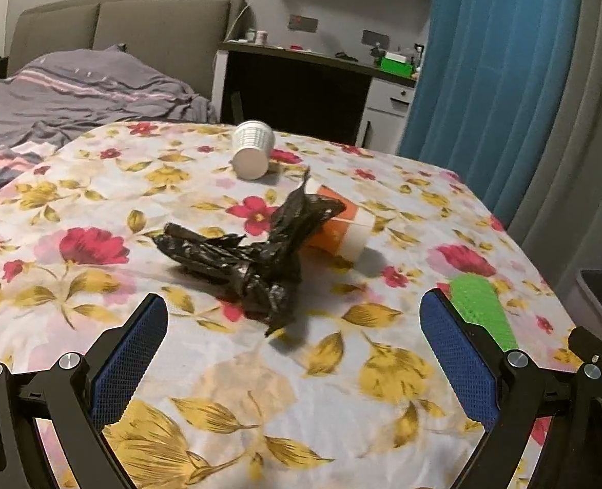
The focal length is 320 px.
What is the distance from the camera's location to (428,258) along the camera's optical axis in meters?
0.359

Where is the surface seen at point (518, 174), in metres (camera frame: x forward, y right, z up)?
(0.587, 0.508, 0.147)

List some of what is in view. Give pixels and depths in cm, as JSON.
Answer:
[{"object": "dark desk", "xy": [298, 88], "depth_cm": 145.0}, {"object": "white cup", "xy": [252, 150], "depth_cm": 40.8}, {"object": "floral tablecloth", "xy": [41, 273], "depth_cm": 20.9}, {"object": "orange paper cup", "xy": [342, 229], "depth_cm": 29.1}, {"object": "crumpled black plastic bag", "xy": [247, 255], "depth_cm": 24.7}]

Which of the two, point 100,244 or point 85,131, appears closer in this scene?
point 100,244

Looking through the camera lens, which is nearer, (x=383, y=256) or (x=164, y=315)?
(x=164, y=315)

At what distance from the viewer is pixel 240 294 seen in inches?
9.26

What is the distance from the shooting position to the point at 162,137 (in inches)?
20.15

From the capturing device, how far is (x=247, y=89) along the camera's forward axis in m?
1.576

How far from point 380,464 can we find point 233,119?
1643 mm

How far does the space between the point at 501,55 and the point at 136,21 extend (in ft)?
6.030

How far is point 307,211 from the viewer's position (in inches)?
9.43

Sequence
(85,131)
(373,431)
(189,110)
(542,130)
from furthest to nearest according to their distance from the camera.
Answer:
(189,110), (85,131), (542,130), (373,431)

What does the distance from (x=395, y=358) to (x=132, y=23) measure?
6.617 ft

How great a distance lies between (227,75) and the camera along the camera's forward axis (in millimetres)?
1280

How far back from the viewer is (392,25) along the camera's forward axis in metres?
1.551

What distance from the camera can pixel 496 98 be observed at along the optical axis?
0.688 m

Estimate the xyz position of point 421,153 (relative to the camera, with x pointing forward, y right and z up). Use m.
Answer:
(1.220, 0.513, 0.377)

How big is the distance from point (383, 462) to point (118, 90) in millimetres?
1632
